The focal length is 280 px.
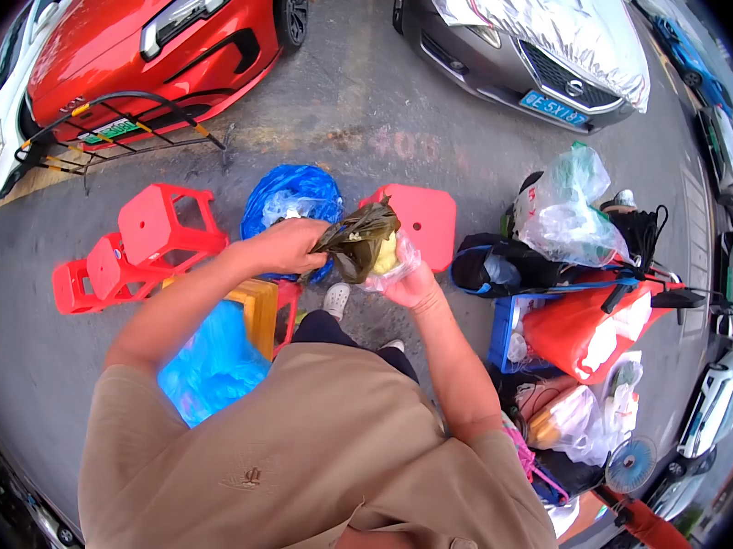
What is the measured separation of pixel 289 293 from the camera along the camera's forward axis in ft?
4.18

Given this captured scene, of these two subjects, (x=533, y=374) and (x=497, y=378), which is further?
(x=497, y=378)

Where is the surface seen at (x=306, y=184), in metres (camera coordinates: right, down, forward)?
(-0.290, -0.437, 1.306)

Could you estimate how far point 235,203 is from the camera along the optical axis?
141.0cm

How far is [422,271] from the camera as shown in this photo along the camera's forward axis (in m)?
0.45

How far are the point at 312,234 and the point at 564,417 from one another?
3.607 ft

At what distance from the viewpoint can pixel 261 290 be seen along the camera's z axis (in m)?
0.79

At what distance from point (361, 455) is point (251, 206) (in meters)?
1.26

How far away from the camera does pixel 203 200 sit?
130.1 cm

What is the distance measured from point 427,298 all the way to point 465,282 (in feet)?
2.05

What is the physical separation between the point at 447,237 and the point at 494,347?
24.08 inches

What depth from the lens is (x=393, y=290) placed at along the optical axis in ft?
1.59

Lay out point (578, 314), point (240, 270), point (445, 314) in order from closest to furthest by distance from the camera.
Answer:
point (240, 270)
point (445, 314)
point (578, 314)

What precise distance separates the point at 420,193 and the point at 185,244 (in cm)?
104.4

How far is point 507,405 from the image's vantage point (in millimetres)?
921

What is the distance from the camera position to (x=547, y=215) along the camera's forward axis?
658mm

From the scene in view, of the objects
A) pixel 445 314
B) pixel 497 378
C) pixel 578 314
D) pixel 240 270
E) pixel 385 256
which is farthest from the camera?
pixel 497 378

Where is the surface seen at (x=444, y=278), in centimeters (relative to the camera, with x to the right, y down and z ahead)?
(41.5, 2.1, 146.5)

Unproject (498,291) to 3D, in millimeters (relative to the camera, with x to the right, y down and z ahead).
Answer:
(489, 61, 969)

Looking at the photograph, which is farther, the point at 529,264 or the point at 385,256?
the point at 529,264

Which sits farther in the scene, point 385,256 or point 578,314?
point 578,314

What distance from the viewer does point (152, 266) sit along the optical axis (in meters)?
1.07

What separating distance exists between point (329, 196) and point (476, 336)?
1.13 metres
